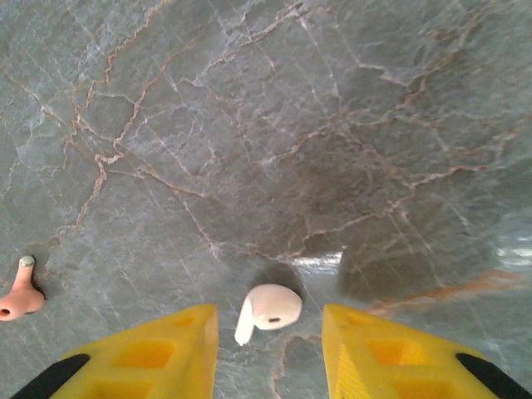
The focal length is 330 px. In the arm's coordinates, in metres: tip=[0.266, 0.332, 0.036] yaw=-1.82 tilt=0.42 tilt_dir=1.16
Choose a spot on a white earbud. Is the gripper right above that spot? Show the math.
White earbud: at (272, 307)
Spot straight below the gripper: (288, 290)
Gap right in the picture ~ -0.003 m
Gap up in the picture ~ -0.005 m
Picture right, in the arm's axes = (cos(yaw), sin(yaw)) = (cos(-1.82), sin(-1.82)) = (-0.247, -0.969)
Picture up, in the arm's axes = (-sin(yaw), cos(yaw)) = (0.969, -0.247)
Move = gap right * picture right + gap up * picture up = -0.003 * (-0.247, -0.969) + (-0.005) * (0.969, -0.247) = (-0.004, 0.004) m
New position = tip + move = (0.266, 0.332) + (-0.004, 0.004) = (0.262, 0.336) m
Distance to move = sqrt((-0.004)**2 + 0.004**2) = 0.006 m
Lined up (within 0.02 m)? 0.006 < 0.02, so yes
